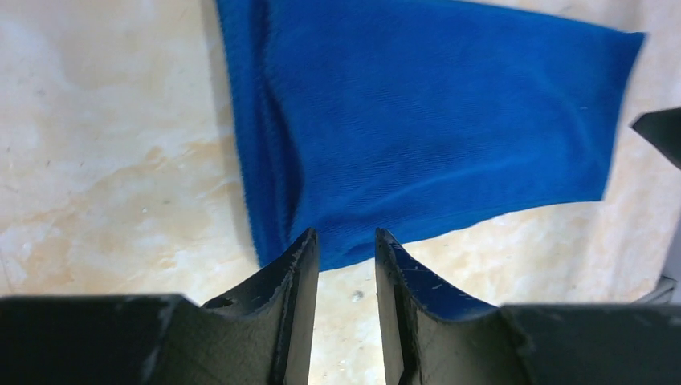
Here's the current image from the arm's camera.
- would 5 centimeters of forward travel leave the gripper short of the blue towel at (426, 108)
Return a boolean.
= True
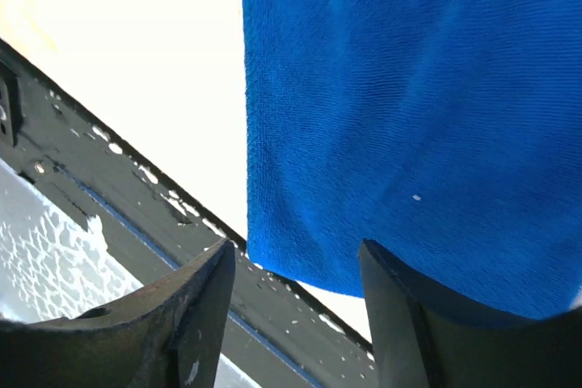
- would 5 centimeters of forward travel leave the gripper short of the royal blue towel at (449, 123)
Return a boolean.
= False
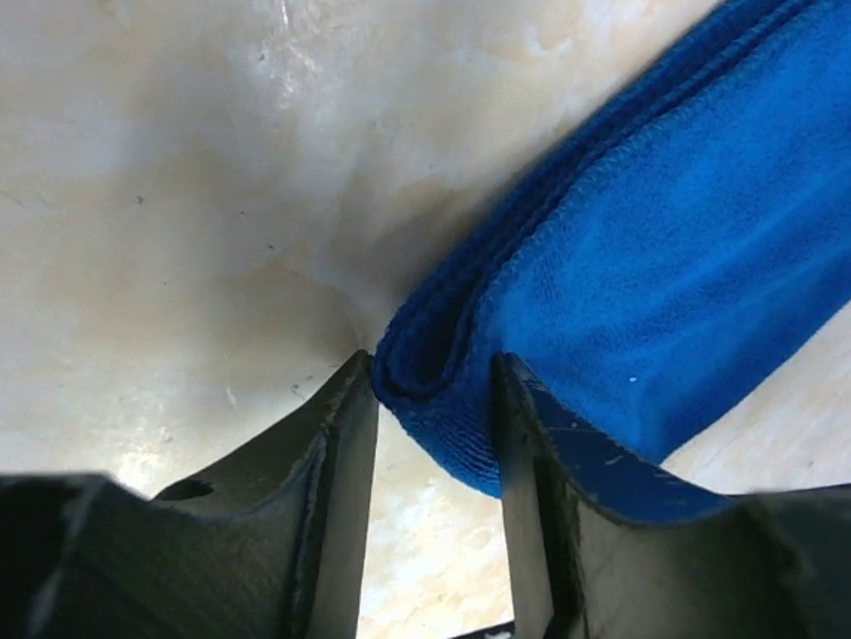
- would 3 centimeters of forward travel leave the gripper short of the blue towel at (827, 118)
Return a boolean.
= True
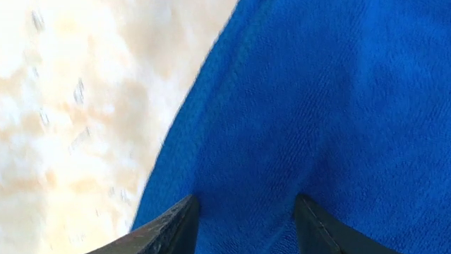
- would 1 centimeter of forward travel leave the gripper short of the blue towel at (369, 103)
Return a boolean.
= True
